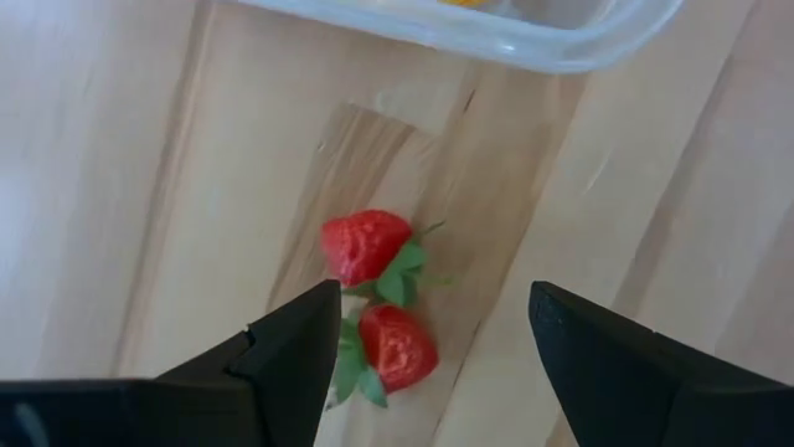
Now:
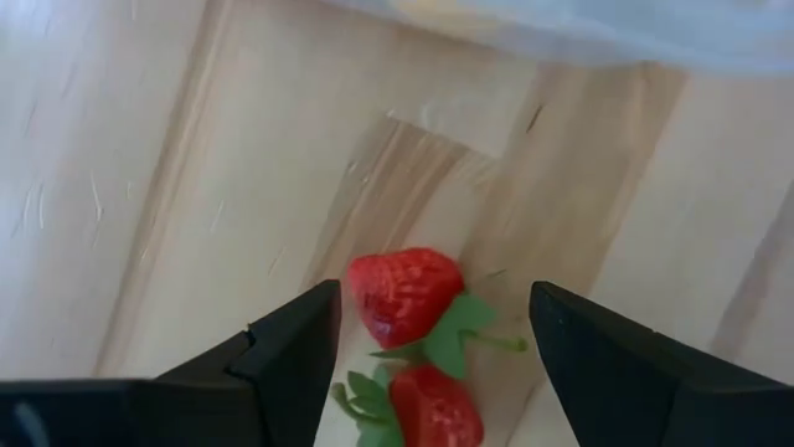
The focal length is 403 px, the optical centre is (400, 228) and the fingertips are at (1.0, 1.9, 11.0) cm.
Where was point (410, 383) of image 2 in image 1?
[373, 319]
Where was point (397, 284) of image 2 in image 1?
[354, 238]
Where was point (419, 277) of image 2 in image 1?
[371, 232]
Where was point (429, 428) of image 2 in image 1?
[386, 351]
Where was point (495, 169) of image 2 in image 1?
[438, 144]
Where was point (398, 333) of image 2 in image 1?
[356, 274]
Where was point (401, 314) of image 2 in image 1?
[357, 260]
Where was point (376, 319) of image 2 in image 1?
[340, 266]
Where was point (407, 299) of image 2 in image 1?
[362, 249]
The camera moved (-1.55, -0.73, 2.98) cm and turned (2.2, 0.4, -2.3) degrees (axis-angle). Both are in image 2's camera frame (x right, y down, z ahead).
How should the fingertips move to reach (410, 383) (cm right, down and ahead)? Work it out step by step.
In image 1: (373, 319)
Lens distortion: small
Without the rotation = (373, 319) rotated by (-2.2, -0.4, 2.3) degrees = (366, 334)
Parallax in y = 334 - 383 = -49 px
Pixels from centre = 334 - 228 = 106 px
Depth = (focal length * move down - pixels from centre * move ahead) / parallax = (403 * (-0.73) - 106 * 2.98) / (-49) = (-294.19 - 315.88) / (-49) = -610.07 / (-49) = 12.5 cm
Right of the camera = (x - centre x) * depth / focal length = (410 - 400) * 12.5 / 403 = 0.3 cm
Down from the camera = (y - centre y) * depth / focal length = (383 - 228) * 12.5 / 403 = 4.8 cm
From the fingertips = (right, down, depth) - fingertips = (0.3, 4.8, 12.5) - (1.0, 1.9, 11.0) = (-0.7, 2.9, 1.5) cm
Would closing now pinch that exact spot? no
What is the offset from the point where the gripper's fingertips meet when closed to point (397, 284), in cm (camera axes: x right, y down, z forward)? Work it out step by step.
In image 1: (354, 238)
Lens distortion: small
Without the rotation = (354, 238) rotated by (-2.2, -0.4, 2.3) degrees = (350, 252)
Parallax in x = 350 - 397 = -47 px
Pixels from centre = 350 - 400 = -50 px
Depth = (focal length * move right - pixels from centre * move ahead) / parallax = (403 * (-1.55) - (-50) * 2.98) / (-47) = (-624.65 - (-149)) / (-47) = -475.65 / (-47) = 10.1 cm
Right of the camera = (x - centre x) * depth / focal length = (397 - 400) * 10.1 / 403 = -0.1 cm
Down from the camera = (y - centre y) * depth / focal length = (284 - 228) * 10.1 / 403 = 1.4 cm
From the fingertips = (right, down, depth) - fingertips = (-0.1, 1.4, 10.1) - (1.0, 1.9, 11.0) = (-1.1, -0.5, -0.9) cm
Would closing now pinch that exact spot? yes
